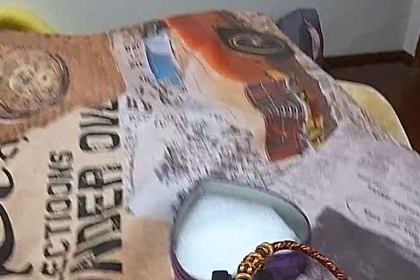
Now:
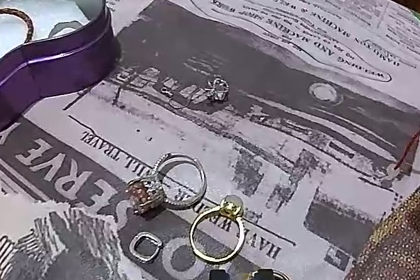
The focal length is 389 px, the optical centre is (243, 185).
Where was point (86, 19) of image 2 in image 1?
[296, 237]
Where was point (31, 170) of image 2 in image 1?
out of view
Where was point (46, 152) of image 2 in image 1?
out of view
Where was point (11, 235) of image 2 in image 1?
out of view
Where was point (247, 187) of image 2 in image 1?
out of view
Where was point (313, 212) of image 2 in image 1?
out of view
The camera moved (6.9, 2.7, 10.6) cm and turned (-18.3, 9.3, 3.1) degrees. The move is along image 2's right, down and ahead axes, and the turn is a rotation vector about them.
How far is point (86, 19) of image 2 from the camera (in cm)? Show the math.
Match in image 1: (296, 237)
Lens distortion: too large to triangulate
Depth by eye ≈ 17.2 cm
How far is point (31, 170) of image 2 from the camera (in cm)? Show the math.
Match in image 1: out of view, so can't triangulate
Depth by eye ≈ 14.5 cm
